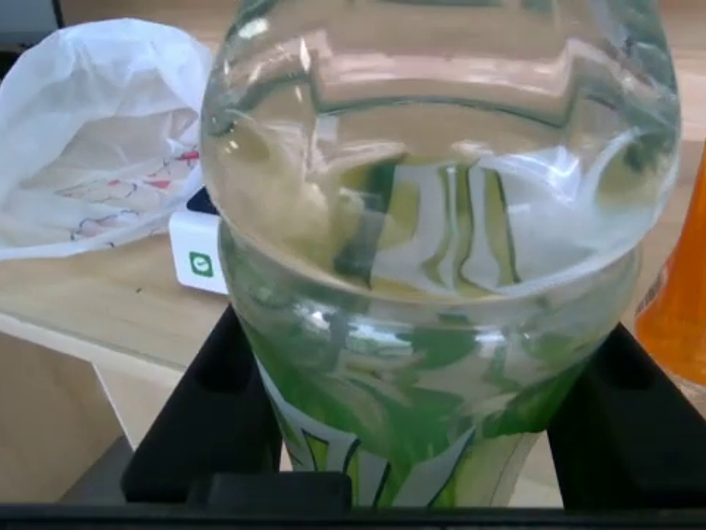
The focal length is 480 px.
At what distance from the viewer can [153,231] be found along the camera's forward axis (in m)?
0.407

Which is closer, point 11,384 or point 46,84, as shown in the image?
point 46,84

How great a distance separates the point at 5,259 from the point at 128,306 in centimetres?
13.8

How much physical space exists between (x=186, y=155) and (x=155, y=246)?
21.0 centimetres

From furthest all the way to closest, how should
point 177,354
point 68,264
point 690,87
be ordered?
point 690,87, point 68,264, point 177,354

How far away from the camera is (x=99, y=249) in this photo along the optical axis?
0.394 m

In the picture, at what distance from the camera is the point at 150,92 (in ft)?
1.954

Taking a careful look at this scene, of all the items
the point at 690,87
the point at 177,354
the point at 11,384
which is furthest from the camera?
the point at 11,384

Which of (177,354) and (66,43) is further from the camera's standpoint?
(66,43)

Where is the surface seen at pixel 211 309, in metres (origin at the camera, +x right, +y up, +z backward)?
(-0.097, -0.031, -0.335)

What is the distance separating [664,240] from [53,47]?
2.098 ft

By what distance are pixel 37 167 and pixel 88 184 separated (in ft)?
0.189

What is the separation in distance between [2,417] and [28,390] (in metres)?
0.070

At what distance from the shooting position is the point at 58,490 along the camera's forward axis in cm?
127.5

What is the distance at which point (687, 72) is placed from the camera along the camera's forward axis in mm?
501

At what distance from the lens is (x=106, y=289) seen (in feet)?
1.199

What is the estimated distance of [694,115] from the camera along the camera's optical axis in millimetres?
519

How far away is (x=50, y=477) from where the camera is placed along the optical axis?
4.085 ft

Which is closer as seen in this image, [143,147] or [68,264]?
[68,264]

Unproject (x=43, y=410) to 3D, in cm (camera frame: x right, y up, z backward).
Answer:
(-74.3, -34.9, -118.0)

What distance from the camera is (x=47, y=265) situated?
39.3cm

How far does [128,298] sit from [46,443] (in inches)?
44.17

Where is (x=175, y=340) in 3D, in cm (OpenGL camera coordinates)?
(-11.5, -5.0, -31.7)
